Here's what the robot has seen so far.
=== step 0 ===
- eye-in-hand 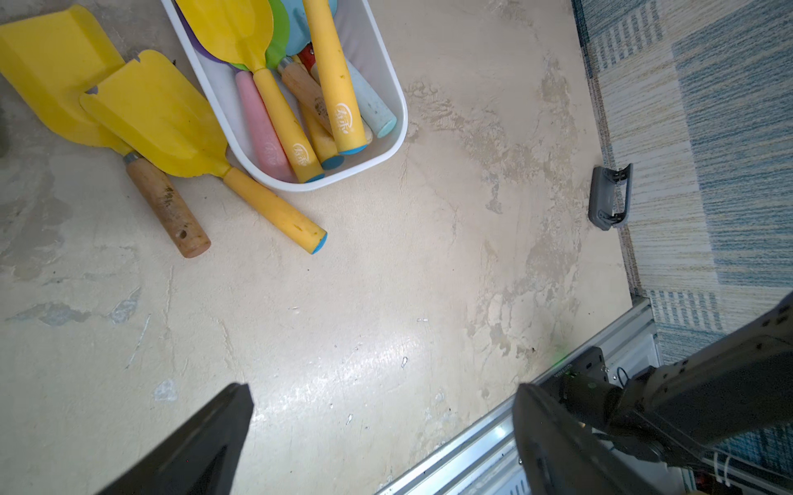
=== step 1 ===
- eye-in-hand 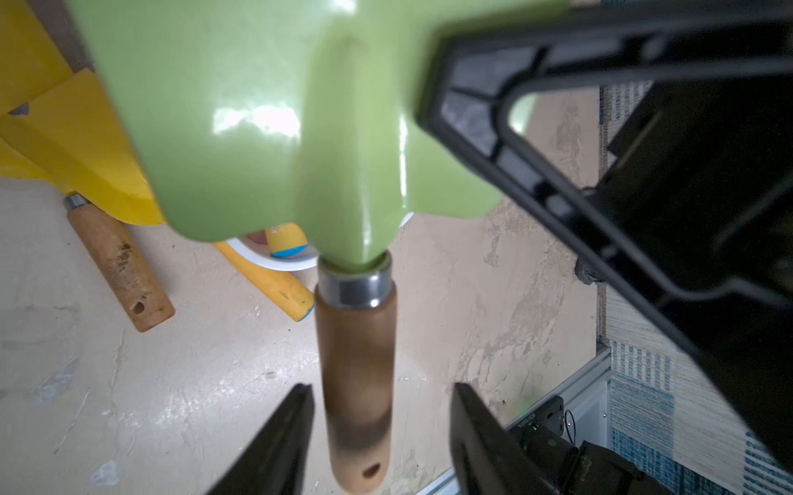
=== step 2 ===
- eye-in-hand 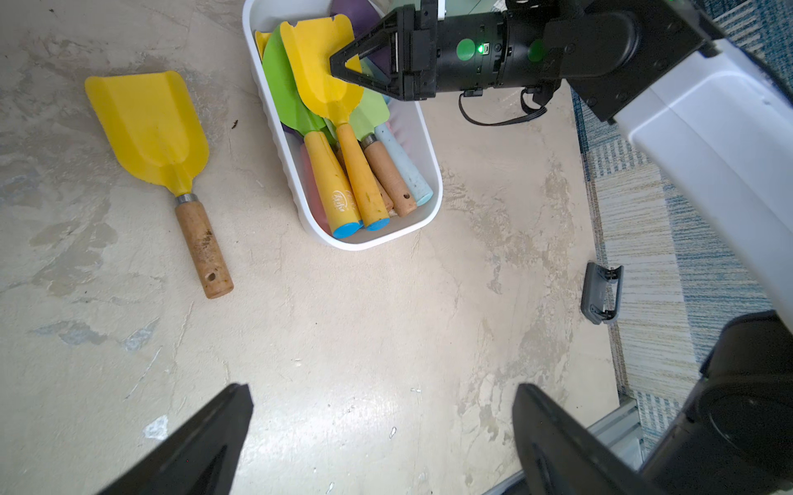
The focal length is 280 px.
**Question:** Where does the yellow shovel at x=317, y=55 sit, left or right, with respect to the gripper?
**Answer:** Going by the photo, left.

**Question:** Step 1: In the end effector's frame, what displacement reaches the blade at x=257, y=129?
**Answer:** It needs 2.1 centimeters left, 8.2 centimeters up and 1.2 centimeters back.

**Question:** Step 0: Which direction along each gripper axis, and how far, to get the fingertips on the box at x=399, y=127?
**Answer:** You'd move 1.5 centimeters right, 5.8 centimeters up and 21.6 centimeters forward.

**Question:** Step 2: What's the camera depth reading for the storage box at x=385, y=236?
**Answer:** About 27.3 centimeters.

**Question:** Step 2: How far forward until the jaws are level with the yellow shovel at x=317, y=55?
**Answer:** 24.7 centimeters from the fingertips.

